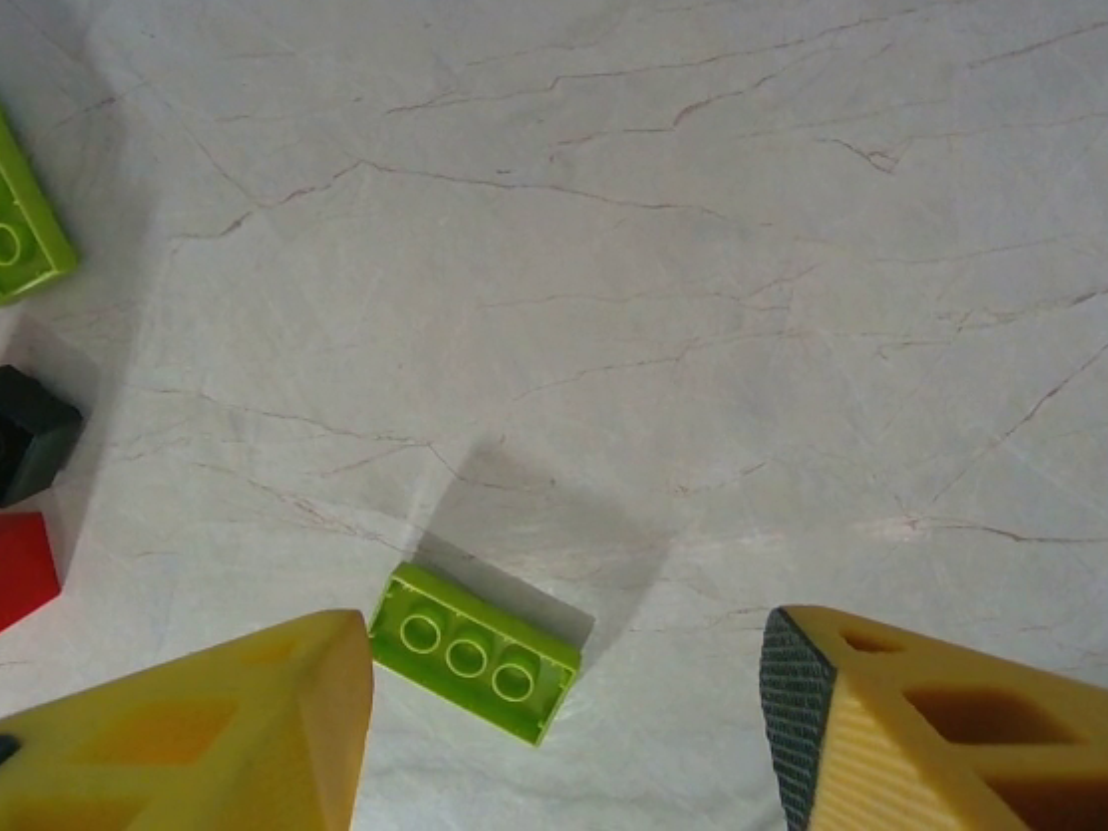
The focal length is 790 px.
Query: What distance separates the lime brick from the camera (cm)? Just the number.
Result: 24.5
Query: length the lime brick please
[cm] Just the number.
Result: 6.5
Query: How much distance lies between the table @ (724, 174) and the lime brick @ (475, 652), point to point (cm)? Just the number.
Result: 16.3
